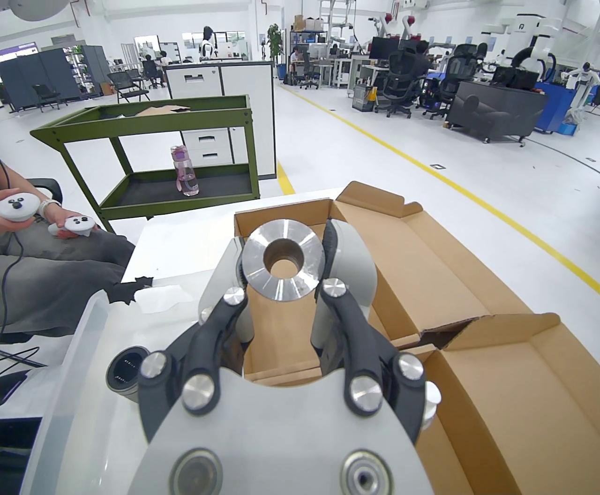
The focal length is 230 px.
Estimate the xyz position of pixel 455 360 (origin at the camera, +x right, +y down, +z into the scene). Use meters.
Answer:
(0.182, 0.138, 0.238)

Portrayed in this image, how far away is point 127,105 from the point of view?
34.50 inches

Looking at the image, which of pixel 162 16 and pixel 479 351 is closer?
pixel 479 351

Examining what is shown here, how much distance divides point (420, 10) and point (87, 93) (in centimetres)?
749.9

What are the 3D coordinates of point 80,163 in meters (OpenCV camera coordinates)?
(-2.356, -0.821, 2.342)

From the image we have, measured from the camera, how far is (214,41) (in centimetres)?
485.7

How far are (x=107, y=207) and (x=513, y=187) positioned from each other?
290.5cm

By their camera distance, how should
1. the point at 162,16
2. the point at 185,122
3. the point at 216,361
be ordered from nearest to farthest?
the point at 216,361 → the point at 185,122 → the point at 162,16

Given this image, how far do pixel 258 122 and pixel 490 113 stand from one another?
112.38 inches

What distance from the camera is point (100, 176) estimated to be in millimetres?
2104

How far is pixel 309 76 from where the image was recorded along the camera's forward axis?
5.250 m

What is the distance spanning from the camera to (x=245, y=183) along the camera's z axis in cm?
109.1

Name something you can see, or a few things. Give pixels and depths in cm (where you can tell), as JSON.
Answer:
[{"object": "silver metal ring", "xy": [283, 265]}, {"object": "clear bin wall", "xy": [86, 341]}, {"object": "green cart", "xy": [141, 155], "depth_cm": 243.4}]

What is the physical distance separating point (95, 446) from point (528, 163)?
12.030ft

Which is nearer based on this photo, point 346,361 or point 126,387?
point 346,361

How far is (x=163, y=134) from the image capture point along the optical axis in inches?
115.97

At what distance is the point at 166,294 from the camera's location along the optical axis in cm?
31.7

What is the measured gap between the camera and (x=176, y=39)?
4.850 metres
